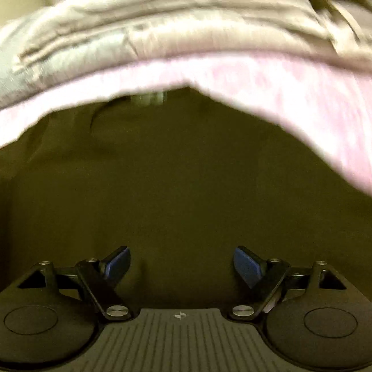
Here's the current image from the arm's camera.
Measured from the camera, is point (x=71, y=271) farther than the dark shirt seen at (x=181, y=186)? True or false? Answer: false
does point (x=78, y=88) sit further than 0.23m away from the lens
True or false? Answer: true
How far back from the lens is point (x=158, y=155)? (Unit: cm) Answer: 25.7cm
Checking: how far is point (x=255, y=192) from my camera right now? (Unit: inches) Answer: 8.6in
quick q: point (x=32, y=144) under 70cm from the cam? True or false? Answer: true
